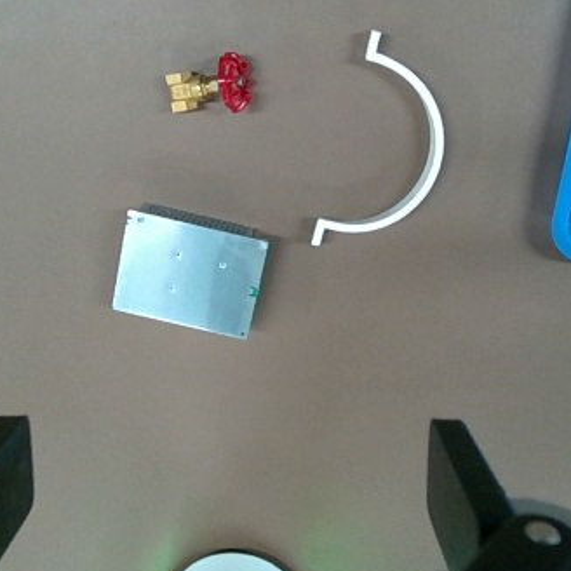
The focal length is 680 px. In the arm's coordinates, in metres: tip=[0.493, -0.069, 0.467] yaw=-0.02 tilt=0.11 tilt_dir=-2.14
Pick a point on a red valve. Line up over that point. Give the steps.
Red valve: pixel (234, 72)
Spot straight below the gripper: (289, 176)
Error right in the picture ~ -0.044 m
Error up in the picture ~ 0.096 m
Picture right, in the arm's axes = (cos(yaw), sin(yaw)) = (cos(-0.02), sin(-0.02)) = (1.000, -0.020)
Picture up, in the arm's axes = (-sin(yaw), cos(yaw)) = (0.020, 1.000)
Move = error right * picture right + error up * picture up = -0.044 * (1.000, -0.020) + 0.096 * (0.020, 1.000) = (-0.042, 0.097) m
Target = tip + move = (0.493, -0.069) + (-0.042, 0.097) = (0.451, 0.028) m
Length of the move = sqrt((-0.042)**2 + 0.097**2) = 0.106 m
Lined up already (within 0.02 m)? 0.106 >= 0.02, so no
